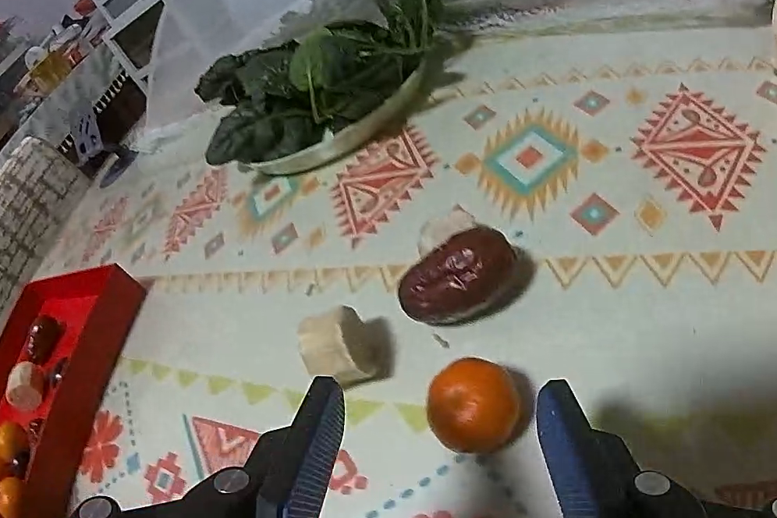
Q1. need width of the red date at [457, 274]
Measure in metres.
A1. 0.032 m

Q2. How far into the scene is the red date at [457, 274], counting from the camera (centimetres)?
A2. 18.8 cm

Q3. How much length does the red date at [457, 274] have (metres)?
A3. 0.052 m

